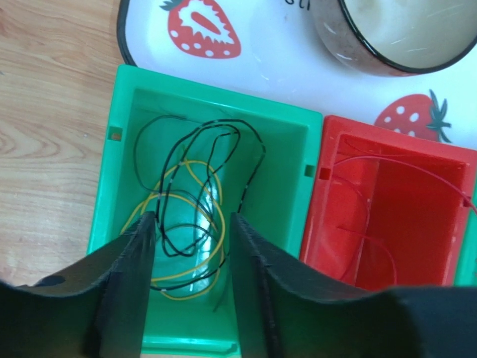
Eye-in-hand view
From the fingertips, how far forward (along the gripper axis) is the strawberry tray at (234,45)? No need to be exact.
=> 161 millimetres
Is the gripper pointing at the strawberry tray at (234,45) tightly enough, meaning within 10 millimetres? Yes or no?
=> No
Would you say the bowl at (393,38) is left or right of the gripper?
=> Right
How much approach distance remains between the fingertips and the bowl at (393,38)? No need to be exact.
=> 178 millimetres
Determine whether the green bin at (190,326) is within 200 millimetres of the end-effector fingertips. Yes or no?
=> Yes
